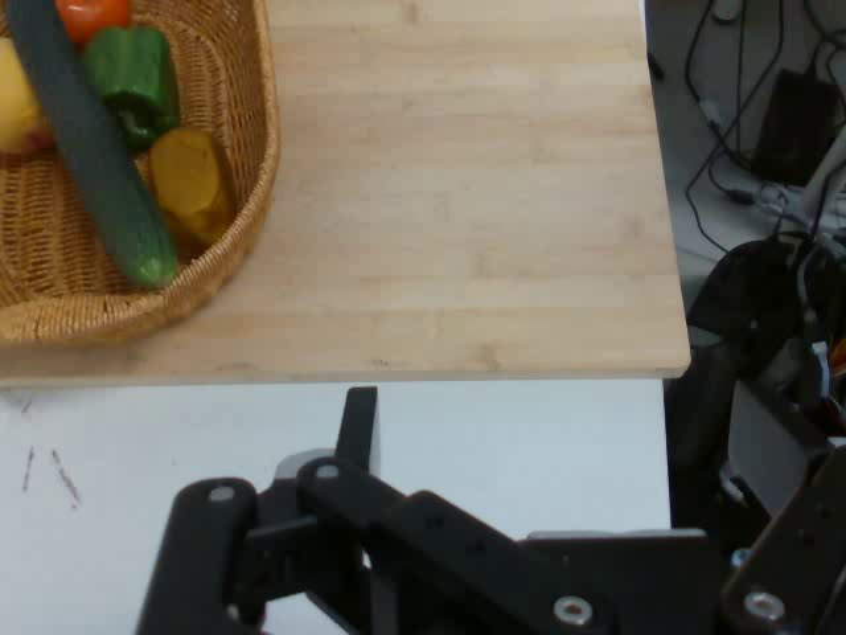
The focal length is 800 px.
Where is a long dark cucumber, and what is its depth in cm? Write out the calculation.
Location: (98, 159)
Edge pixels: (62, 155), (119, 127)
Apparent size = √((119 - 62)² + (155 - 127)²) = 64 px
True size ≈ 3.9 cm
Depth = focal length × true size / apparent size = 800 × 3.9 / 64 = 48.8 cm
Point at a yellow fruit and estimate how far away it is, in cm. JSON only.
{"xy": [20, 121], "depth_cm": 56.3}
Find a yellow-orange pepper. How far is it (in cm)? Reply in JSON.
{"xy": [191, 180], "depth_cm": 52.8}
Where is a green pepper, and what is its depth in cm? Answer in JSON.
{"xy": [139, 74], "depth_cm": 56.5}
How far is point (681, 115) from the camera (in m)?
1.695
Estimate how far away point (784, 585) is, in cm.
9.9
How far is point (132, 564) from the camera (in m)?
0.479
